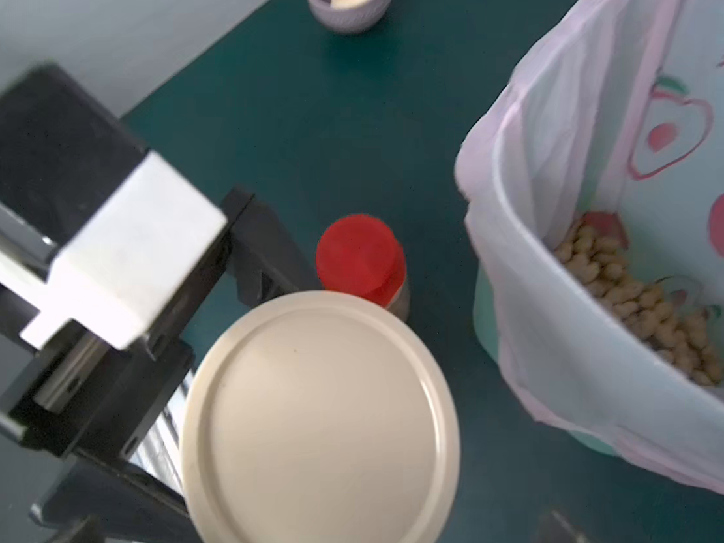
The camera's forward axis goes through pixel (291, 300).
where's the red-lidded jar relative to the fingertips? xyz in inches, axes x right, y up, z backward [1.4, 2.8, -9.7]
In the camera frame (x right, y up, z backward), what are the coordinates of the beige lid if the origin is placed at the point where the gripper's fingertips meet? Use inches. [0.0, 0.4, -0.9]
